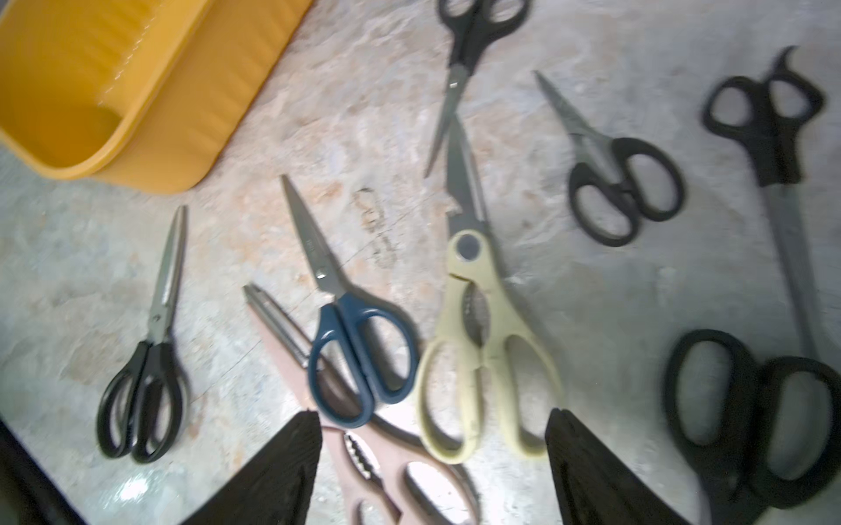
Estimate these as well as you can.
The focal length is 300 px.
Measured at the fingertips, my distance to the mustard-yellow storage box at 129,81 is 0.355 meters.
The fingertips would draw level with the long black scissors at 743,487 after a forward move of 0.016 meters.
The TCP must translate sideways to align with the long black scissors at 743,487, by 0.145 meters to the right.
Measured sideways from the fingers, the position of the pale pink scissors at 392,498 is 0.020 meters to the left.
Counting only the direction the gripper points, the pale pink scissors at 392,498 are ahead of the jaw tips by 0.031 meters.
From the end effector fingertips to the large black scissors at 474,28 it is 0.225 meters.
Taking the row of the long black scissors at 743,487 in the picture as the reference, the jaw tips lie above it.
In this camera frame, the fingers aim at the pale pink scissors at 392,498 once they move down.
